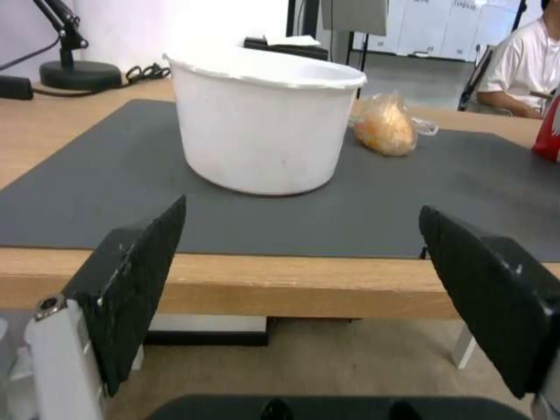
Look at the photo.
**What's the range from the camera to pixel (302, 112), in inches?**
Pixel (302, 112) sits about 10.4 inches away.

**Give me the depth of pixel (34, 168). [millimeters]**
It's roughly 296 millimeters from the lens.

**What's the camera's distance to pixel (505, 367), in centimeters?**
Its depth is about 7.7 centimeters.

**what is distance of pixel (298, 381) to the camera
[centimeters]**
It's roughly 107.7 centimeters from the lens.

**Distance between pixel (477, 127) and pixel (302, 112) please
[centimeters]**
That's roughly 64.7 centimeters.

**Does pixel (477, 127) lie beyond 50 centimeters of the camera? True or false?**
true

